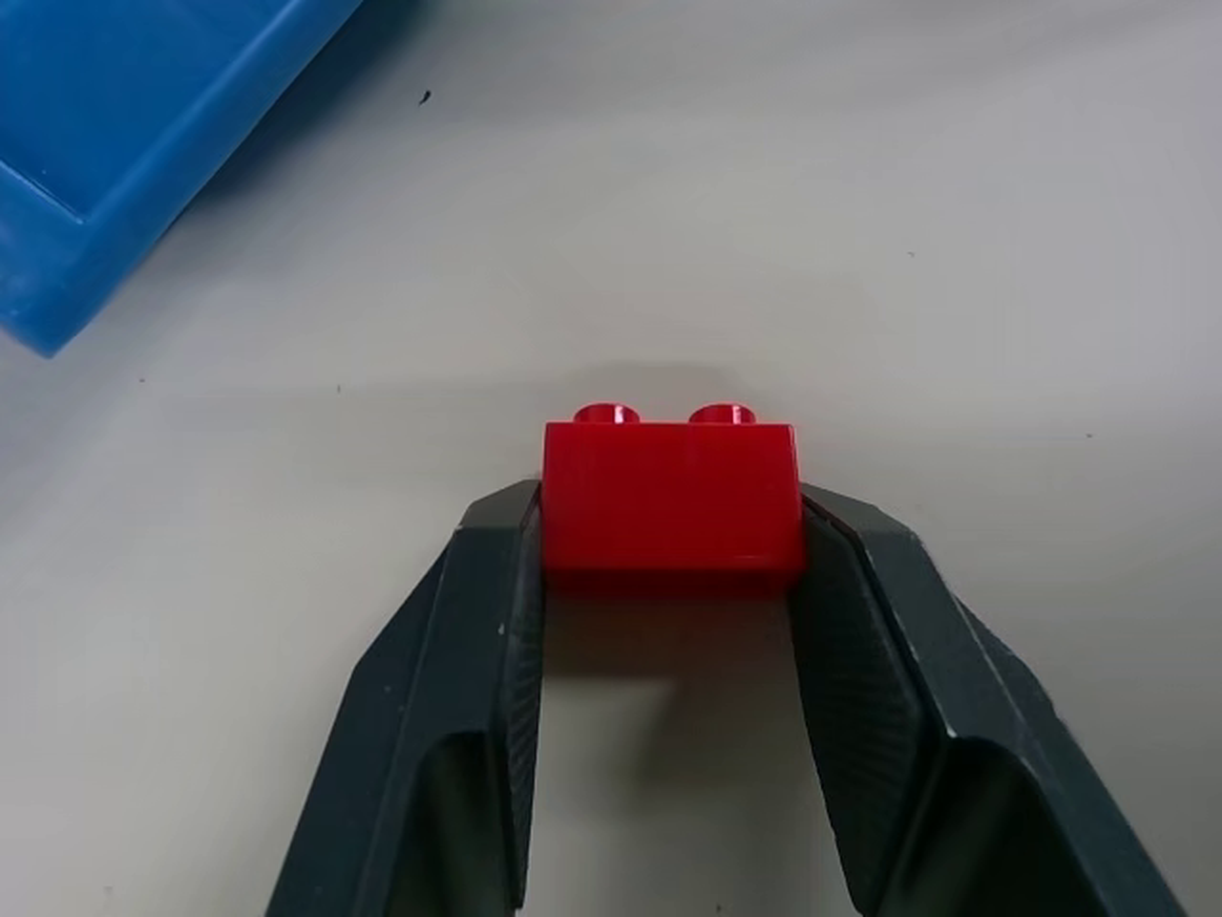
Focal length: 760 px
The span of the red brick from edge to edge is two centimetres.
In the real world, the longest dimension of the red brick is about three centimetres.
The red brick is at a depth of nine centimetres.
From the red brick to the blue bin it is eight centimetres.
